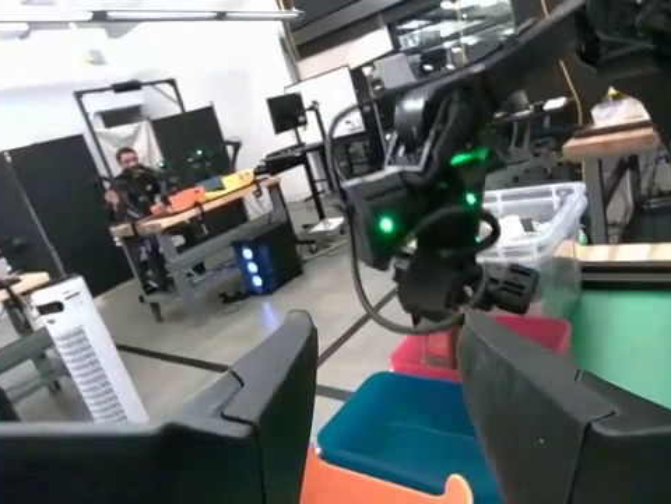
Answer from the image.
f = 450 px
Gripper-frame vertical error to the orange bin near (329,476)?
291mm down

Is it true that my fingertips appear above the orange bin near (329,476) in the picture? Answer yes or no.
Yes

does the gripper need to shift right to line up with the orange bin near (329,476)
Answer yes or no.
No

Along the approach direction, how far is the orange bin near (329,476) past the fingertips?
239mm

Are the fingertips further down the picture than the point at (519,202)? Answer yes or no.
Yes

